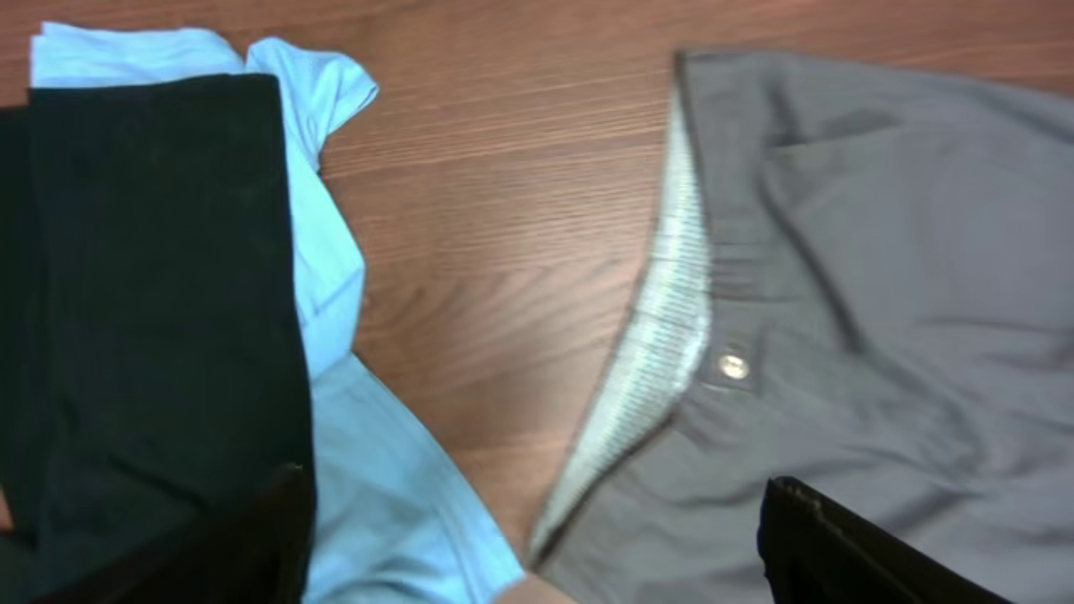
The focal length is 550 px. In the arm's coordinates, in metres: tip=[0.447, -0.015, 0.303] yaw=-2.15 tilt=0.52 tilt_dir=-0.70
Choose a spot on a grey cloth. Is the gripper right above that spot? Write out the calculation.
Grey cloth: pixel (881, 386)
Where the gripper would land: (509, 373)
Offset right in the image ≈ 0.286 m
Offset up in the image ≈ -0.010 m
Image right, in the arm's axes = (cos(yaw), sin(yaw)) = (cos(-2.15), sin(-2.15)) = (-0.547, -0.837)
Image up, in the arm's axes = (-sin(yaw), cos(yaw)) = (0.837, -0.547)
Move = offset right × image right + offset up × image up = 0.286 × (-0.547, -0.837) + (-0.010) × (0.837, -0.547) = (-0.165, -0.234) m
Target = tip + move = (0.447, -0.015) + (-0.165, -0.234) = (0.282, -0.249) m
Length of the move = √((-0.165)² + (-0.234)²) = 0.286 m
Lined up (within 0.02 m)? 0.286 ≥ 0.02, so no
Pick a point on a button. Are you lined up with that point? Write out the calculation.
Button: pixel (732, 363)
Where the gripper would land: (509, 373)
Offset right in the image ≈ 0.168 m
Offset up in the image ≈ 0.008 m
Image right, in the arm's axes = (cos(yaw), sin(yaw)) = (cos(-2.15), sin(-2.15)) = (-0.547, -0.837)
Image up, in the arm's axes = (-sin(yaw), cos(yaw)) = (0.837, -0.547)
Move = offset right × image right + offset up × image up = 0.168 × (-0.547, -0.837) + 0.008 × (0.837, -0.547) = (-0.085, -0.145) m
Target = tip + move = (0.447, -0.015) + (-0.085, -0.145) = (0.362, -0.160) m
Length of the move = √((-0.085)² + (-0.145)²) = 0.168 m
Lined up (within 0.02 m)? 0.168 ≥ 0.02, so no
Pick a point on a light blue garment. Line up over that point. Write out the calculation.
Light blue garment: pixel (411, 546)
Where the gripper would land: (509, 373)
Offset right in the image ≈ -0.068 m
Offset up in the image ≈ -0.122 m
Image right, in the arm's axes = (cos(yaw), sin(yaw)) = (cos(-2.15), sin(-2.15)) = (-0.547, -0.837)
Image up, in the arm's axes = (-sin(yaw), cos(yaw)) = (0.837, -0.547)
Move = offset right × image right + offset up × image up = -0.068 × (-0.547, -0.837) + (-0.122) × (0.837, -0.547) = (-0.065, 0.124) m
Target = tip + move = (0.447, -0.015) + (-0.065, 0.124) = (0.382, 0.109) m
Length of the move = √((-0.065)² + 0.124²) = 0.140 m
Lined up already (within 0.02 m)? 0.140 ≥ 0.02, so no
